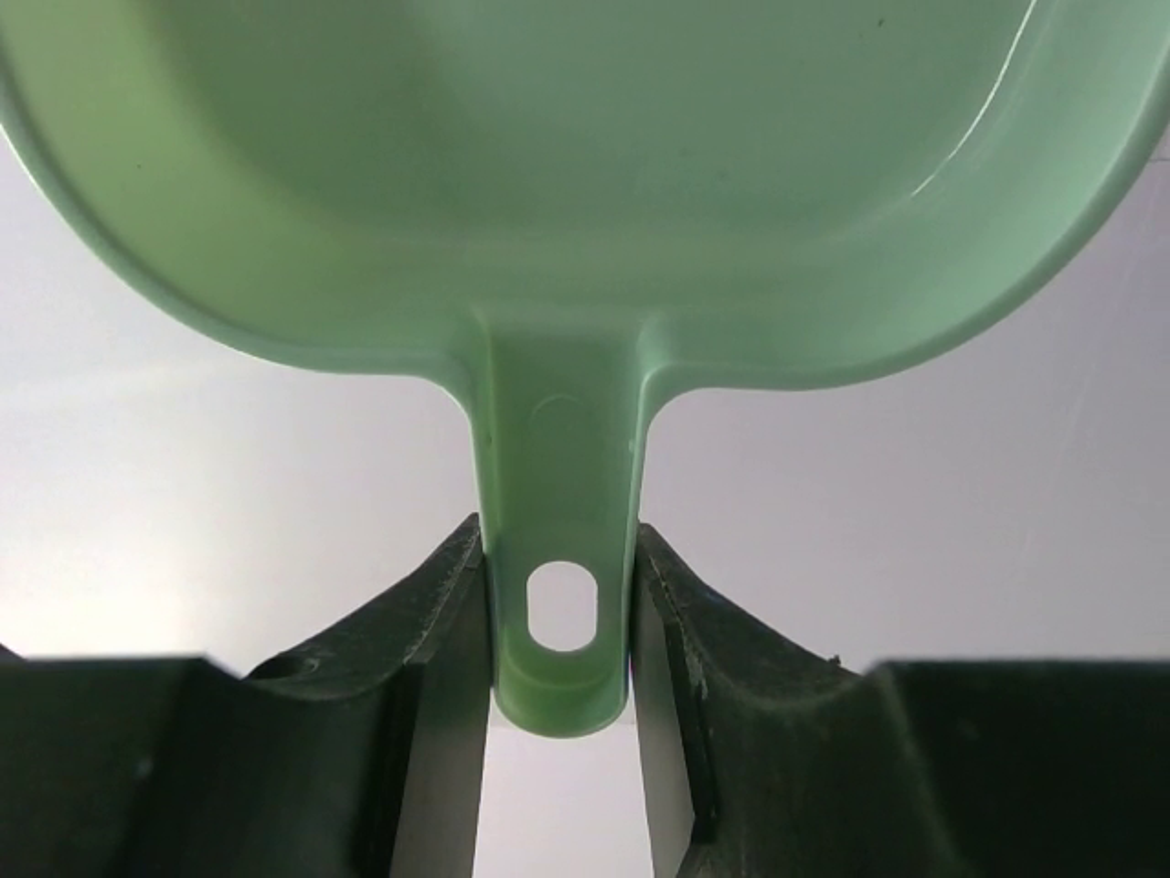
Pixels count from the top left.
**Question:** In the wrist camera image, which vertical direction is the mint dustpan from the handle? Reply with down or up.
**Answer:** up

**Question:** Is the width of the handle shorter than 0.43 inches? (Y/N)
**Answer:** N

